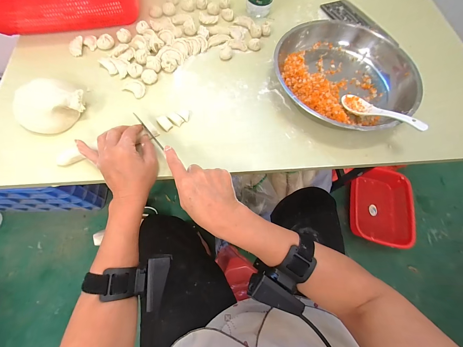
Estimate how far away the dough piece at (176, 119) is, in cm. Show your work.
Opposite edges: (168, 113), (180, 125)
Real size across the view ≈ 3.0 cm
Apparent size = sqrt((180 - 168)^2 + (125 - 113)^2) = 17 px
Focal length ≈ 210 px
Distance = focal length * real size / apparent size = 210 * 3.0 / 17 = 37.1 cm
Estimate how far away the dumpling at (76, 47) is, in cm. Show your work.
Opposite edges: (78, 35), (77, 57)
Real size across the view ≈ 4.3 cm
Apparent size = sqrt((78 - 77)^2 + (57 - 35)^2) = 22 px
Distance = focal length * real size / apparent size = 210 * 4.3 / 22 = 41.0 cm
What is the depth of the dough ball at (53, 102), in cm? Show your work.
Opposite edges: (12, 107), (85, 107)
Real size across the view ≈ 11.9 cm
Apparent size = 85 - 12 = 73 px
Distance = focal length * real size / apparent size = 210 * 11.9 / 73 = 34.2 cm
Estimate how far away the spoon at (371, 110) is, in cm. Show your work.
Opposite edges: (341, 99), (426, 130)
Real size across the view ≈ 15.9 cm
Apparent size = sqrt((426 - 341)^2 + (130 - 99)^2) = 90 px
Distance = focal length * real size / apparent size = 210 * 15.9 / 90 = 37.1 cm
